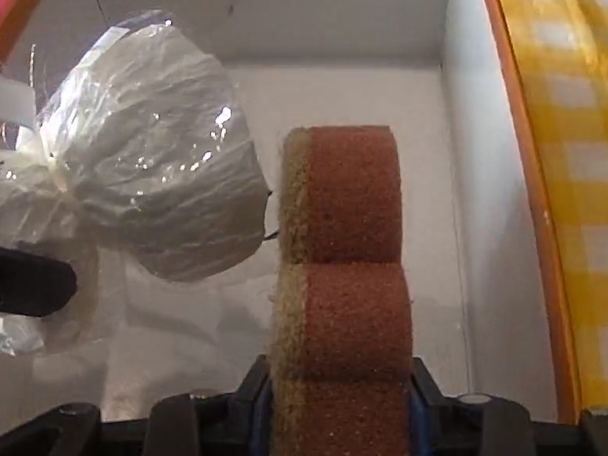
Estimate the bumpy brown sponge near (343, 179)'s real width, not how big it looks in the image. I need it in centimeters.
I'd put it at 2.8 cm.

